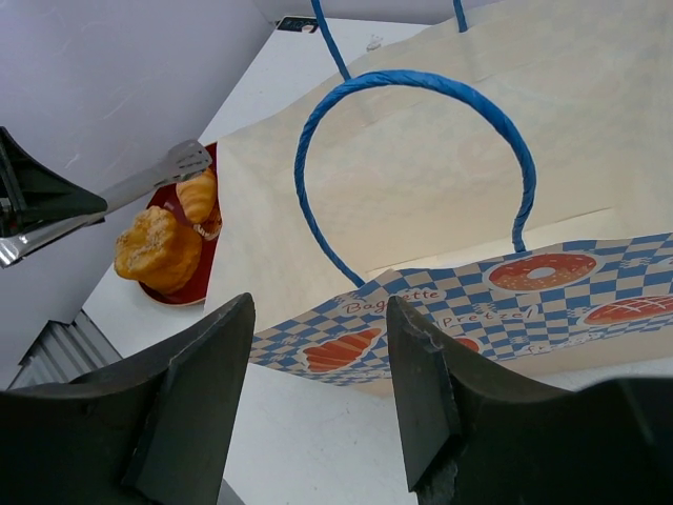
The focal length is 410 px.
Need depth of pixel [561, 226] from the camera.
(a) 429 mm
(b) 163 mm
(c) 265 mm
a
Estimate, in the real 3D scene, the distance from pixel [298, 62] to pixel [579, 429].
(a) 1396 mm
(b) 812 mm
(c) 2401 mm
b
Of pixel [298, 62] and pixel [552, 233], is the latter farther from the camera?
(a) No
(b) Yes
a
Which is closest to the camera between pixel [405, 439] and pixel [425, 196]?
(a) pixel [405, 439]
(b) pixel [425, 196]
a
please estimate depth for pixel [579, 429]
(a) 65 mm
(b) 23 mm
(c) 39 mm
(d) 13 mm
c
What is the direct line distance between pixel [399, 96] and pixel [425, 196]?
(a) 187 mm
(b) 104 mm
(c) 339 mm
b
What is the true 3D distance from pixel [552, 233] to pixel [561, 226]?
11 mm
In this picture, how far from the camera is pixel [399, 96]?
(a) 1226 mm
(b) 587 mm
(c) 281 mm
c
